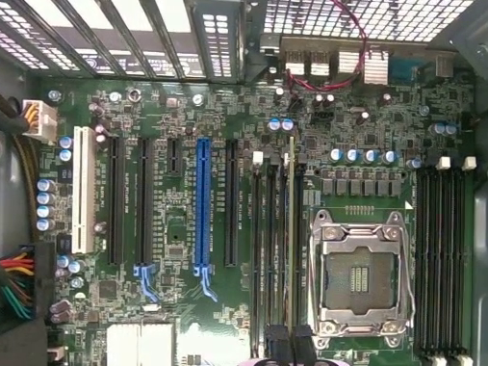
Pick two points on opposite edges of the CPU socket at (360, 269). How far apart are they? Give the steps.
Actual size ≈ 8.3 cm
Edge pixels: (359, 223), (362, 335)
Size in pixels = sqrt((362 - 359)^2 + (335 - 223)^2) = 112 px
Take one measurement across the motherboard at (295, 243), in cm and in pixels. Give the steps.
Actual size ≈ 30.5 cm
Edge pixels: (57, 249), (471, 240)
Size in pixels = sqrt((471 - 57)^2 + (249 - 240)^2) = 414 px
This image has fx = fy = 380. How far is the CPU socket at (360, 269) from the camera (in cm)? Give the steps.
Distance from the camera = focal length * actual size / size in pixels = 380 * 8.3 / 112 = 28.2 cm
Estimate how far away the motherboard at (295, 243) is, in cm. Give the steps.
Distance from the camera = focal length * actual size / size in pixels = 380 * 30.5 / 414 = 28.0 cm
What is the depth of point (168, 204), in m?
0.274
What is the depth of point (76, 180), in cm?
25.6
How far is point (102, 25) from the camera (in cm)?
19.8
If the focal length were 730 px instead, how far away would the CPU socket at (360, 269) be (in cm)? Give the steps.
Distance from the camera = focal length * actual size / size in pixels = 730 * 8.3 / 112 = 54.1 cm
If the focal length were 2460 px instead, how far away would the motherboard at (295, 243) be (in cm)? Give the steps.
Distance from the camera = focal length * actual size / size in pixels = 2460 * 30.5 / 414 = 181.2 cm
